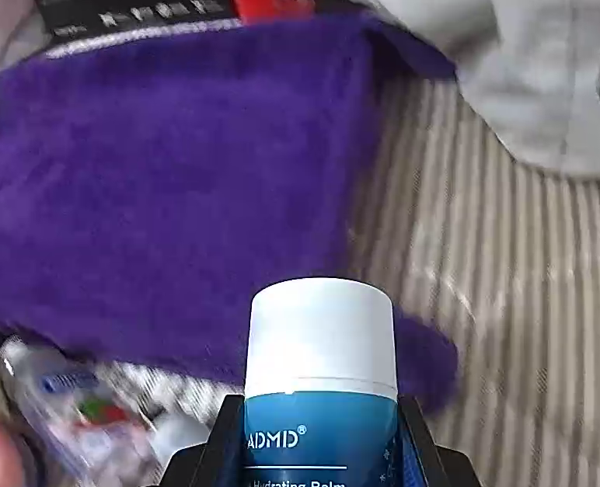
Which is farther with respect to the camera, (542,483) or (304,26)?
(304,26)

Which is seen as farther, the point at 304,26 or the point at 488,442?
the point at 304,26

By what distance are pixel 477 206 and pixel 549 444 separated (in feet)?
0.376

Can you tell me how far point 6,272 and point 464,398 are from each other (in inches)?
9.99

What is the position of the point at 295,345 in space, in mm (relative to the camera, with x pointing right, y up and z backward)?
(-1, -21, -97)

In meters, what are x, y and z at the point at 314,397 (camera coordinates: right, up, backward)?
(0.003, -0.030, -0.090)

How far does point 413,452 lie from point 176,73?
28.9 cm

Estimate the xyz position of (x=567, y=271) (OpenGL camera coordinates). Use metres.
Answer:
(0.119, -0.010, -0.189)

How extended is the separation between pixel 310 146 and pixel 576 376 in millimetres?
172

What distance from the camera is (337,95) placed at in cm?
26.4

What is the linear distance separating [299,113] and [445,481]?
0.742ft

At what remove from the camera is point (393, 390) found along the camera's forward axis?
0.097 m

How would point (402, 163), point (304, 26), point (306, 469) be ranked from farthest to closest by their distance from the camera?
point (304, 26) > point (402, 163) > point (306, 469)

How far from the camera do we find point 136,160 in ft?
0.897

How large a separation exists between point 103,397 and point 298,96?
7.68 inches

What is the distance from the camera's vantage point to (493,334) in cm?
17.9

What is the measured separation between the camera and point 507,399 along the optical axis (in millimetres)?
163

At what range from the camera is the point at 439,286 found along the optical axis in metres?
0.197

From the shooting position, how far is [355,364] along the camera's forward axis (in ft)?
0.309

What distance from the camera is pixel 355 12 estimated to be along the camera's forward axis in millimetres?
309

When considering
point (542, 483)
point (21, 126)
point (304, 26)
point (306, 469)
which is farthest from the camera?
point (21, 126)

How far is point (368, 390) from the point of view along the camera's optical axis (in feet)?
0.301

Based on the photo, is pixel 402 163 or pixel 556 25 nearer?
pixel 556 25
